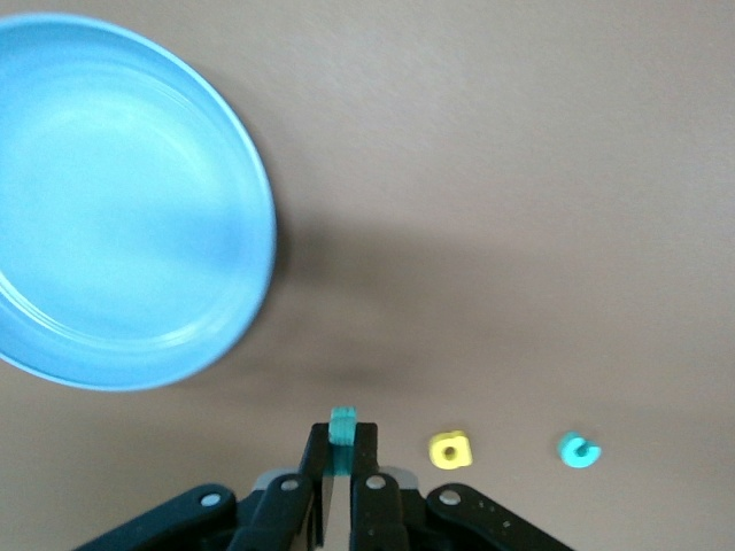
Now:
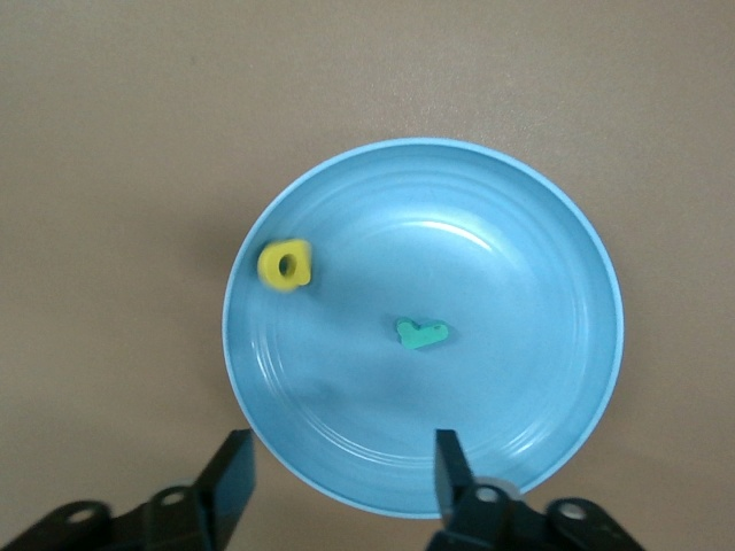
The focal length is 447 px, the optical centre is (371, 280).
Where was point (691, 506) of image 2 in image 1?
[407, 345]
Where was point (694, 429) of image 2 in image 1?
[390, 274]
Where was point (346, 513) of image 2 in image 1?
[109, 405]
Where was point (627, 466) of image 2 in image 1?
[343, 318]
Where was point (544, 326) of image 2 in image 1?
[224, 194]
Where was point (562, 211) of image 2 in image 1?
[187, 76]
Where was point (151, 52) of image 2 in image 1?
out of view
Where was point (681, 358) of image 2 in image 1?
[361, 208]
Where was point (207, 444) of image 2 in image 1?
out of view
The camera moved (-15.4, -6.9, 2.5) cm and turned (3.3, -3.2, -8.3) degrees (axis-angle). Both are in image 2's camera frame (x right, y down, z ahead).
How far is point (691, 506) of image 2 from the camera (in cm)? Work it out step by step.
Match in image 1: (407, 345)
Lens distortion: small
Corrected for the turn = (407, 345) rotated by (-3.3, 3.2, 8.3) degrees = (421, 378)
Disparity in x = 421 − 691 = -270 px
Pixels from centre = 421 − 371 = 50 px
Depth = (focal length × move right − pixels from centre × move ahead) / disparity = (447 × (-15.4) − 50 × 2.5) / (-270) = (-6883.8 − 125) / (-270) = -7008.8 / (-270) = 26.0 cm
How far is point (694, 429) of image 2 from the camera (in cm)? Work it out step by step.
Match in image 1: (390, 274)
Lens distortion: small
Corrected for the turn = (390, 274) rotated by (-3.3, 3.2, 8.3) degrees = (414, 304)
Disparity in x = 414 − 694 = -280 px
Pixels from centre = 414 − 371 = 43 px
Depth = (focal length × move right − pixels from centre × move ahead) / disparity = (447 × (-15.4) − 43 × 2.5) / (-280) = (-6883.8 − 107.5) / (-280) = -6991.3 / (-280) = 25.0 cm
